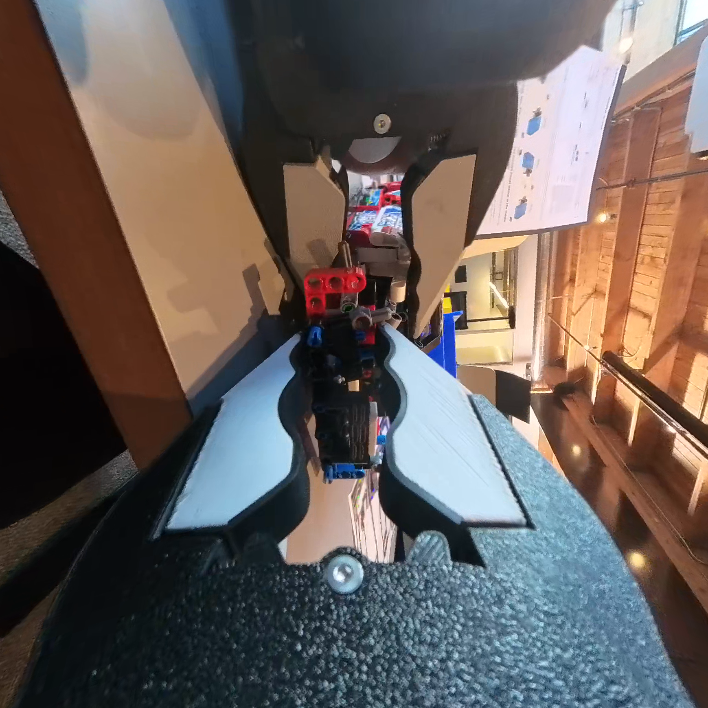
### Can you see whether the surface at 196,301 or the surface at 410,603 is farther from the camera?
The surface at 196,301 is farther.

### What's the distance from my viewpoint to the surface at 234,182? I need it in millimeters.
About 127 millimetres.

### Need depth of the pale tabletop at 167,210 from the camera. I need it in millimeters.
Its depth is about 94 millimetres.

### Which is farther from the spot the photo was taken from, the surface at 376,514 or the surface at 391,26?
The surface at 376,514 is deeper.

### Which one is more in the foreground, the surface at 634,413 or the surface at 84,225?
The surface at 84,225 sits closer.

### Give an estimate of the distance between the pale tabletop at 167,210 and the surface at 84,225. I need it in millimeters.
About 21 millimetres.

